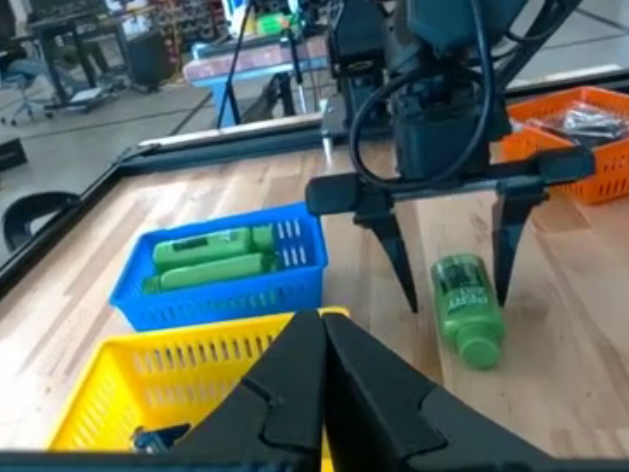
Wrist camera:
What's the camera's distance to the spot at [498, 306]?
The camera is 37.2 centimeters from the spot at [498, 306].
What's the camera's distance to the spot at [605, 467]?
The camera is 3.6 centimeters from the spot at [605, 467].
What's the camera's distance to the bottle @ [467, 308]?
The camera is 36.5 centimeters from the bottle @ [467, 308].
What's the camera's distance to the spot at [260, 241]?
The camera is 46.2 centimeters from the spot at [260, 241].
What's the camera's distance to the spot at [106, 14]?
The camera is 430.1 centimeters from the spot at [106, 14].
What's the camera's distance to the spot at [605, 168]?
The camera is 50.1 centimeters from the spot at [605, 168].
